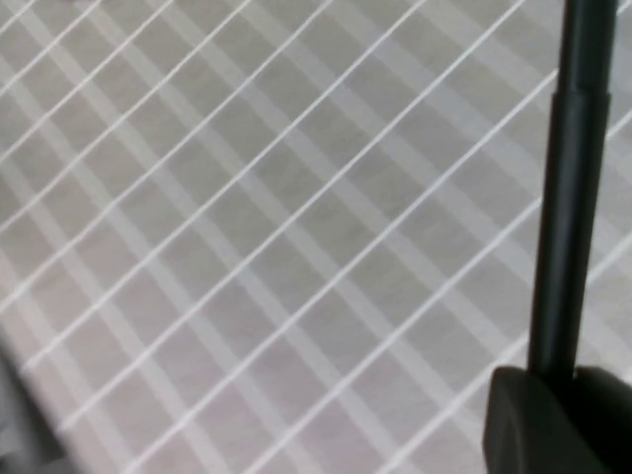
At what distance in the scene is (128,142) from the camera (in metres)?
0.431

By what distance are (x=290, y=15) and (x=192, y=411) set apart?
286mm

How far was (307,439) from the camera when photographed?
1.131ft

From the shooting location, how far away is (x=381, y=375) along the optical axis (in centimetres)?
35.0

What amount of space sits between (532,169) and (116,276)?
27.6 centimetres

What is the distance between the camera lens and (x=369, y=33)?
0.425m

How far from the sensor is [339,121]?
1.333 ft

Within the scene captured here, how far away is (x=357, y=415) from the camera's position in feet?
1.132

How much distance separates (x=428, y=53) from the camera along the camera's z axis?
41.2 centimetres

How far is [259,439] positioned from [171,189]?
179 mm

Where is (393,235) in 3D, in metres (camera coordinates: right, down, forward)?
(0.050, -0.009, 0.376)

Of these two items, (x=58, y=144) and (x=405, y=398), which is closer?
(x=405, y=398)

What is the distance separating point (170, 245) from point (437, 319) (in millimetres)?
181

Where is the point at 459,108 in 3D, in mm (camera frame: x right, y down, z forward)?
(95, -93, 395)

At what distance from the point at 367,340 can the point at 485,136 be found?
151 millimetres

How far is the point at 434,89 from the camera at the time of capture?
402mm

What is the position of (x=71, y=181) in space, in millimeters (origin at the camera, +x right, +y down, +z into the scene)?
(-173, -49, 429)

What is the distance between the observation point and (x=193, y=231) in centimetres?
40.1

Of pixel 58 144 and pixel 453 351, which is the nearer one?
pixel 453 351

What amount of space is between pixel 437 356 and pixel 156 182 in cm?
22.3
